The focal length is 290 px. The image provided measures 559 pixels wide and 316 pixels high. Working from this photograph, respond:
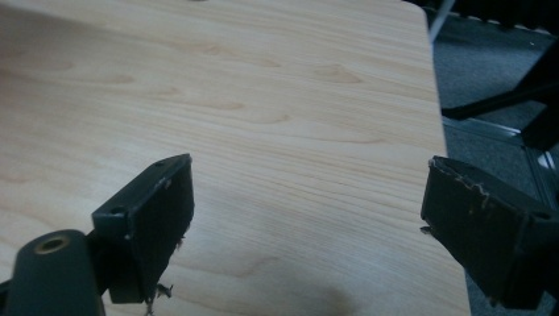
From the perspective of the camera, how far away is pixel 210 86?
20.3 cm

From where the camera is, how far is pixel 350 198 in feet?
0.507

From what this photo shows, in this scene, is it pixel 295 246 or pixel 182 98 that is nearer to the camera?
pixel 295 246

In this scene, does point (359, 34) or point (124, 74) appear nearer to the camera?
point (124, 74)

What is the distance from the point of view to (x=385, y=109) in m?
0.204

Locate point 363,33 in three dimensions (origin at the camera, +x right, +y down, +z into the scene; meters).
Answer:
(0.081, -0.120, 0.273)

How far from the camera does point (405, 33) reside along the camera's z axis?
0.280 meters

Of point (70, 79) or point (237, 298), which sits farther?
point (70, 79)

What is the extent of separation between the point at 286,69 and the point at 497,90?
5.151 ft

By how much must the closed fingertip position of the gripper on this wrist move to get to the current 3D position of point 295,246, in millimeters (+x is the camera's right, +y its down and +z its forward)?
(-1, 33, 23)

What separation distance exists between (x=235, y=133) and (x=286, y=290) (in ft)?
0.312

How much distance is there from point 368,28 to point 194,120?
0.202 m

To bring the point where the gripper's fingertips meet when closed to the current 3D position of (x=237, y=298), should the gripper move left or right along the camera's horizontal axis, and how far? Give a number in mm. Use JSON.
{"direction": "left", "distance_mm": 26}

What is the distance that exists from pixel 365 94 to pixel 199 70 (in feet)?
0.412

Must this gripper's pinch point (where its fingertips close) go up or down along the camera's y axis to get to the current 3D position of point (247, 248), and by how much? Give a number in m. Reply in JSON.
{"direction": "down", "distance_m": 0.033}

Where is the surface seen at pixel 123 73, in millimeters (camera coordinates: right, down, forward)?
(-111, -61, 203)

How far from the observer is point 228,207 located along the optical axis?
0.475 ft

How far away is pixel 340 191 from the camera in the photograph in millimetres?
157

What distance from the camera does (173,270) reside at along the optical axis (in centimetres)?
12.3

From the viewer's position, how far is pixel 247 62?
0.739 ft

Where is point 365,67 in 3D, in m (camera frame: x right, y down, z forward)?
(0.072, -0.075, 0.236)

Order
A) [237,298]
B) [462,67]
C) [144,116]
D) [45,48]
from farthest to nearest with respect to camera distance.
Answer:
[462,67]
[45,48]
[144,116]
[237,298]

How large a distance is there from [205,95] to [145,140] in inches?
2.04

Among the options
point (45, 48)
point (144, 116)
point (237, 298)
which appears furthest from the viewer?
point (45, 48)

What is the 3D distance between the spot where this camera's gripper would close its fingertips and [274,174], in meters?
0.049

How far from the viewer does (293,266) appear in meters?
0.129

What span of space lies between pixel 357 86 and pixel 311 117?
0.181 feet
